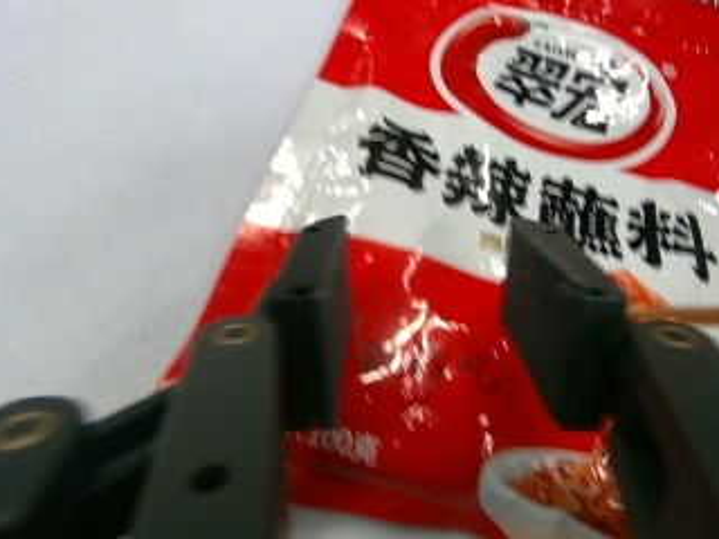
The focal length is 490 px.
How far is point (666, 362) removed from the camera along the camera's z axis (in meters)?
0.063

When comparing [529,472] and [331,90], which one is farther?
[331,90]

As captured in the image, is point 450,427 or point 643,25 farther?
point 643,25

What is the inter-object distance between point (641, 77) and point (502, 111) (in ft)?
0.195

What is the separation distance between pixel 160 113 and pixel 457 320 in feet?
0.381

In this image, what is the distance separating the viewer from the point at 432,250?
127 mm

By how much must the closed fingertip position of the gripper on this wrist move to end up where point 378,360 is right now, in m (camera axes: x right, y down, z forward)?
(-0.014, 0.018, -0.001)

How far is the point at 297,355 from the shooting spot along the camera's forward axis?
7.8 cm

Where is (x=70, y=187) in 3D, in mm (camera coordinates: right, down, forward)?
(-84, -24, 148)

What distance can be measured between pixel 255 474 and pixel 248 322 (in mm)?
30

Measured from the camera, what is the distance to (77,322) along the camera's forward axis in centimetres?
13.3

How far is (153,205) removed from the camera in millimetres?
147

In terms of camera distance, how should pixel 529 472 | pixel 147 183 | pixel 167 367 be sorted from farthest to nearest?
pixel 147 183 > pixel 167 367 > pixel 529 472

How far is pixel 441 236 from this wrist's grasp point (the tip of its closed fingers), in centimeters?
2.3

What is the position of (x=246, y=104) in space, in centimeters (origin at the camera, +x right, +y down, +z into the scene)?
(-3.7, -5.5, 16.4)

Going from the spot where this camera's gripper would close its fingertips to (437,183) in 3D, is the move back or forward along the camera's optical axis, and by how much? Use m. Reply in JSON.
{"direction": "forward", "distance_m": 0.030}

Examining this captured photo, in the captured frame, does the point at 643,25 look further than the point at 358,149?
Yes

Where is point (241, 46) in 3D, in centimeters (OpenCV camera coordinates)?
(-4.1, -7.8, 17.4)

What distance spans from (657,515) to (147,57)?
7.36 inches

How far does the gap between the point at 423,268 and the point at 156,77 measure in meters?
0.113

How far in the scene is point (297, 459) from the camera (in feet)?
0.331

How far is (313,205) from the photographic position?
137mm

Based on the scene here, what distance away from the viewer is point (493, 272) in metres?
0.126

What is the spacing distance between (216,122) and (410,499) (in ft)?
0.413

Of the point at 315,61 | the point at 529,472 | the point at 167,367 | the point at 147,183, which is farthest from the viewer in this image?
the point at 315,61

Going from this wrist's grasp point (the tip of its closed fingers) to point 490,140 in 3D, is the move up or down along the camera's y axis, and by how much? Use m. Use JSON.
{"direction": "up", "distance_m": 0.043}

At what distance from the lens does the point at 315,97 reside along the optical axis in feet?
0.534
